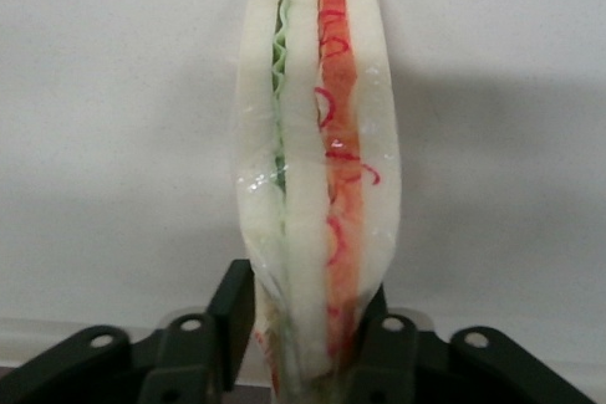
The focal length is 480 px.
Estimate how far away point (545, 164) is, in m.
0.21
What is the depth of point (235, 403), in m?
0.25
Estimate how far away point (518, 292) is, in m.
0.23
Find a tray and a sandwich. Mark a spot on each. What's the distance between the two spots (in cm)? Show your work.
Tray: at (92, 75), depth ≈ 19.9 cm
Sandwich: at (316, 187), depth ≈ 12.9 cm
Offset in the image plane ≈ 10.4 cm
Depth offset = 19.9 - 12.9 = 7.0 cm
Straight-line distance = √(offset in the image plane² + depth offset²) = √(10.4² + 7.0²) = 12.5 cm
